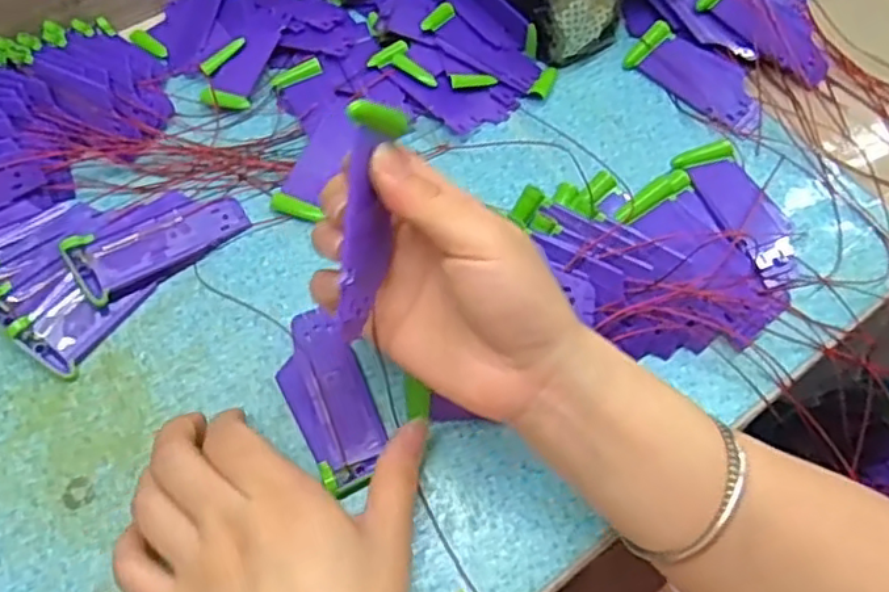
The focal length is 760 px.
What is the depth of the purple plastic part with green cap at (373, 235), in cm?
29.1
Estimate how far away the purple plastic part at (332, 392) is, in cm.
35.9
